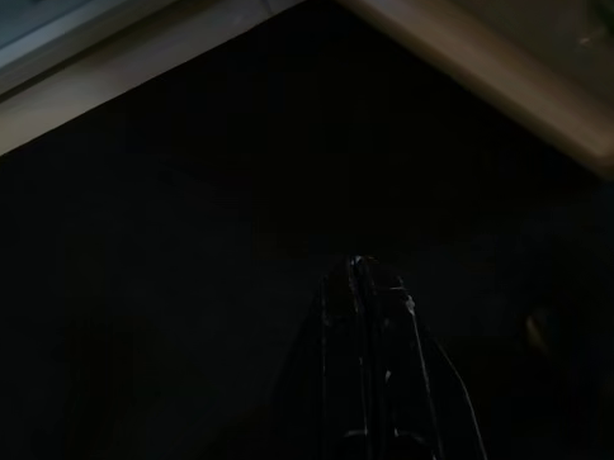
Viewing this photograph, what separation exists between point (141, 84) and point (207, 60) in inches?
3.60

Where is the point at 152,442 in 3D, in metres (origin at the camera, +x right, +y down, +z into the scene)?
(-0.181, 0.250, 0.618)

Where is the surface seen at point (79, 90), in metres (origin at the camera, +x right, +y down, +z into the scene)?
(-0.298, -0.183, 0.673)

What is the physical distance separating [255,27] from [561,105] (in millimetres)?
389

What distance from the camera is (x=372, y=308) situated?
8.8 centimetres

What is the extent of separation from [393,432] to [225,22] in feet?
2.26

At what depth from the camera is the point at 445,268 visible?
2.087 ft

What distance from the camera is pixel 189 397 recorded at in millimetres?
624

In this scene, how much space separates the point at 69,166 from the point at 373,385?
67.0 centimetres

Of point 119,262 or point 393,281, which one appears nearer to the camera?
point 393,281

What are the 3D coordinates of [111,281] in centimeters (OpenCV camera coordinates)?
(-24.0, 6.3, 64.0)

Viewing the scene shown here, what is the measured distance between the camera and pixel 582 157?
0.59 metres

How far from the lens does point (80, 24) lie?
24.32 inches

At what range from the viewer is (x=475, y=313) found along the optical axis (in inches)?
24.86

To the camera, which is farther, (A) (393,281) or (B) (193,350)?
(B) (193,350)

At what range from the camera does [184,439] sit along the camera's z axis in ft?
2.03

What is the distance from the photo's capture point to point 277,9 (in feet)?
2.22

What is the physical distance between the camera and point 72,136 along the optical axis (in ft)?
2.18

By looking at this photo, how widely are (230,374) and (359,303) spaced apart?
569 mm

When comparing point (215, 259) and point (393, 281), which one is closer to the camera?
point (393, 281)
